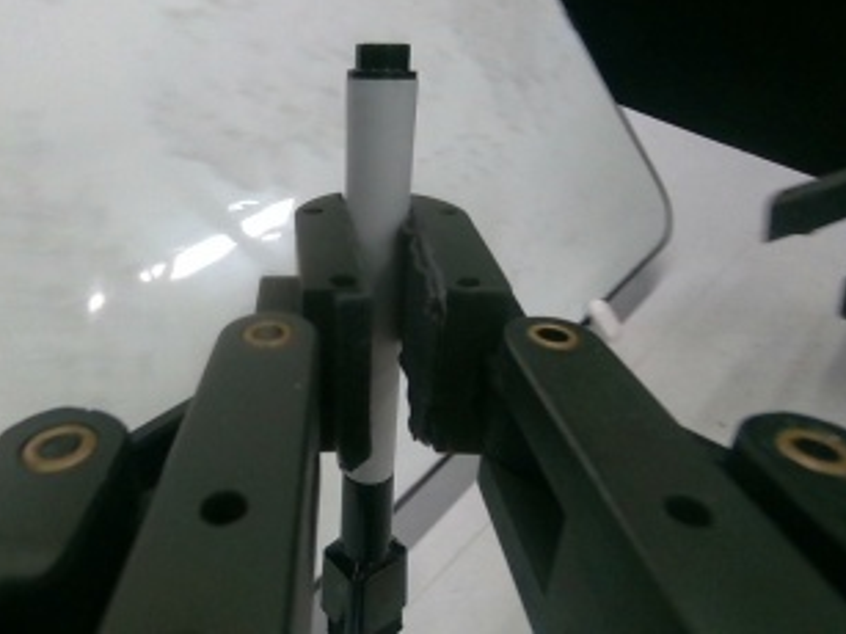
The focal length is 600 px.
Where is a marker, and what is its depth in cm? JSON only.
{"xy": [381, 81], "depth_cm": 9.6}
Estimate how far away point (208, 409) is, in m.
0.066
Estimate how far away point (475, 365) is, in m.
0.087
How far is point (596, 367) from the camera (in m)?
0.073
